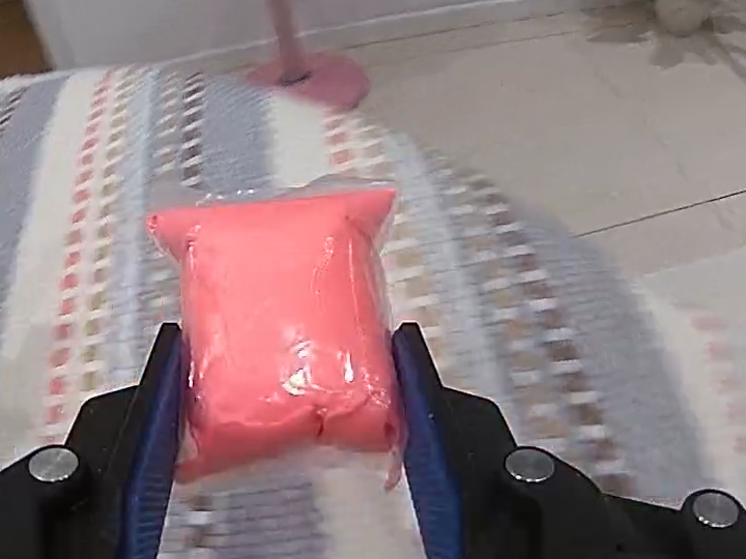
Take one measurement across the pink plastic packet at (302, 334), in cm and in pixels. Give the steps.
Physical size ≈ 3.6 cm
Edges: (184, 339), (390, 332)
Size in the image = √((390 - 184)² + (339 - 332)²) = 206 px
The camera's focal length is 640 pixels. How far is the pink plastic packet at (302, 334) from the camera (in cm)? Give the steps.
Distance = focal length × physical size / size in the image = 640 × 3.6 / 206 = 11.2 cm
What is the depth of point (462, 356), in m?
0.199
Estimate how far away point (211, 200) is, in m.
0.275
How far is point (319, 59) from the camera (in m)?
1.808
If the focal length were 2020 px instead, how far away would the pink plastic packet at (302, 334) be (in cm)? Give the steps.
Distance = focal length × physical size / size in the image = 2020 × 3.6 / 206 = 35.3 cm
